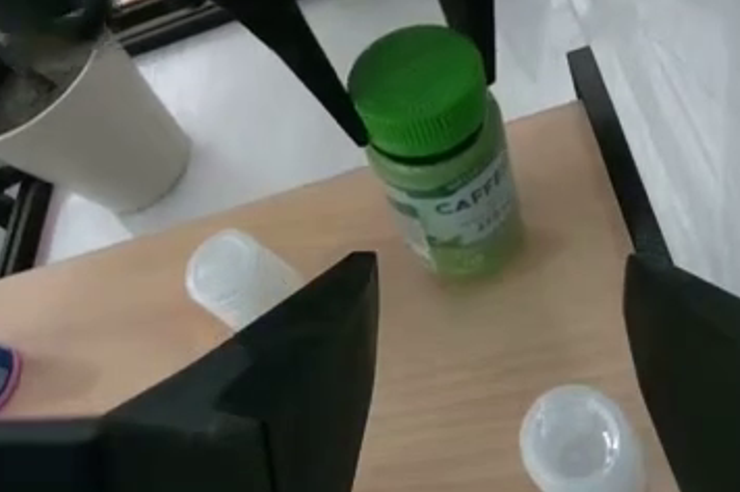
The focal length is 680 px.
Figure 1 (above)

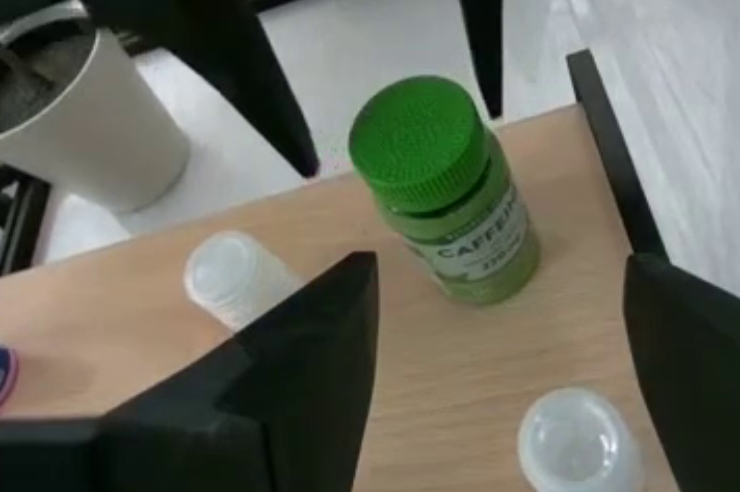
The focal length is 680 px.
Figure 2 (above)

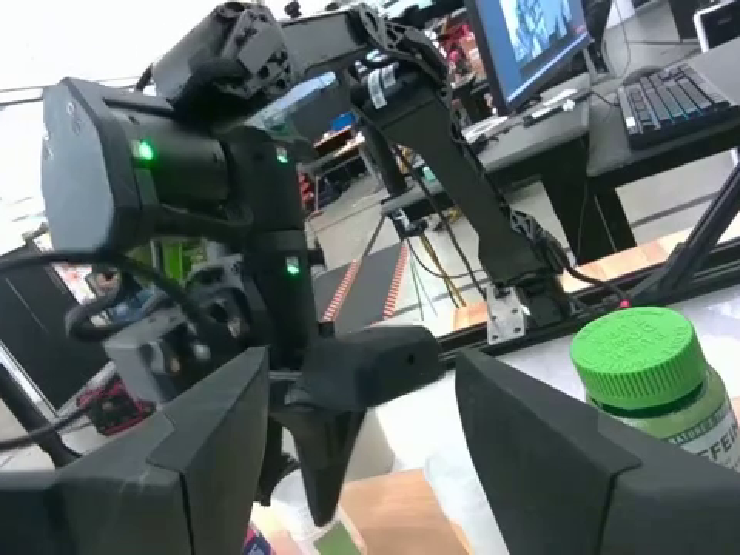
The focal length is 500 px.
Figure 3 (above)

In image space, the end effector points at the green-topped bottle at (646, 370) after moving down.
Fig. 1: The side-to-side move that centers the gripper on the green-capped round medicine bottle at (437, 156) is 12 mm to the left.
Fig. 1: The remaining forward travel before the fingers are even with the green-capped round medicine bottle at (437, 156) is 109 mm.
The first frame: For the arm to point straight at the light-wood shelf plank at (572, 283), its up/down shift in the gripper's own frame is 88 mm down.
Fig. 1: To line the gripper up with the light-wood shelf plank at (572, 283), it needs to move 44 mm to the right.
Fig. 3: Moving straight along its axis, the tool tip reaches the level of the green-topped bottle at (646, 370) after 66 mm.
